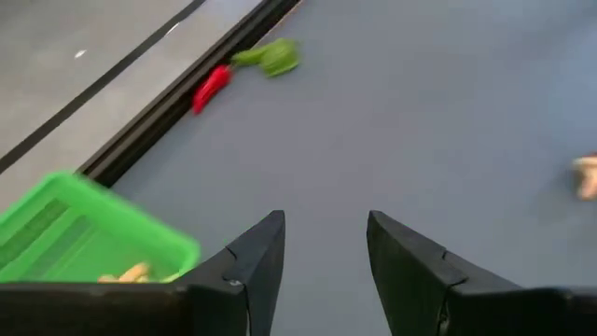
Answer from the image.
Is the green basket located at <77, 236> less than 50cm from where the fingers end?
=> Yes
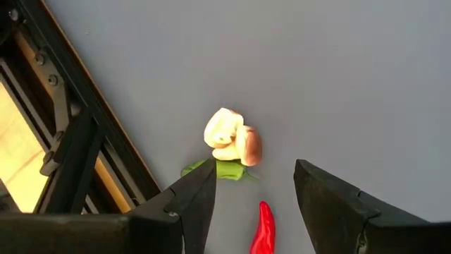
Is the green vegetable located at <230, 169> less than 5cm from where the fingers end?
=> No
